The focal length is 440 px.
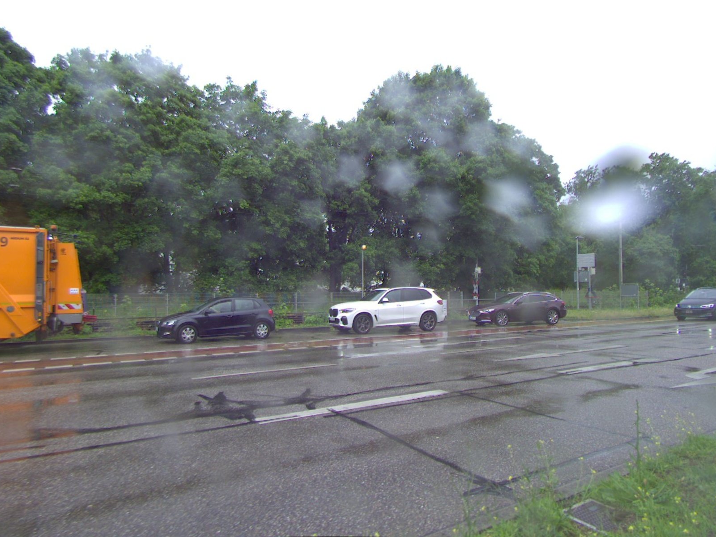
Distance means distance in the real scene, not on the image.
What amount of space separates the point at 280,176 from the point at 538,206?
27.7m

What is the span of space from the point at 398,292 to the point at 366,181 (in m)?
19.6

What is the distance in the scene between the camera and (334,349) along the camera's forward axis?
55.2 ft

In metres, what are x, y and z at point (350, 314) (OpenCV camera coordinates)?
(-0.32, 1.67, 16.57)

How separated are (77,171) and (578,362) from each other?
101 feet

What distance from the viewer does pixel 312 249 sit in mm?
32562

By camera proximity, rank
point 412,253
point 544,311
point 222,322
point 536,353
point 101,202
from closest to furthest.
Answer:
point 536,353
point 222,322
point 544,311
point 101,202
point 412,253

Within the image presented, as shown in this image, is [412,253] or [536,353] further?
[412,253]

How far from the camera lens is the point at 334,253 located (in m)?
35.9

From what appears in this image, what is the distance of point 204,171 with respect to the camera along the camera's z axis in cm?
2777

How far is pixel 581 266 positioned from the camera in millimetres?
27263

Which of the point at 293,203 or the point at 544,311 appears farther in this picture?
the point at 293,203

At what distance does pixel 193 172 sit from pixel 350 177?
1240 centimetres

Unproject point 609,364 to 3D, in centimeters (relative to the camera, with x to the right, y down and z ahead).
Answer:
(453, 166, 821)

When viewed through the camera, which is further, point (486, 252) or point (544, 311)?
point (486, 252)

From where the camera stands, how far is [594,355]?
30.9 ft

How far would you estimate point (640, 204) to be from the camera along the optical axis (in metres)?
63.2

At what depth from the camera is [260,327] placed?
591 inches

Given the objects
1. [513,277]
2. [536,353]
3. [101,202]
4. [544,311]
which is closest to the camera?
[536,353]

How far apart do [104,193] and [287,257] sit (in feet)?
40.6

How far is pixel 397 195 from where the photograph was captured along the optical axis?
120 ft

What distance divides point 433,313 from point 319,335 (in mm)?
5011

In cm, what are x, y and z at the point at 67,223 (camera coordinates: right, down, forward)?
(-1656, -245, 2427)
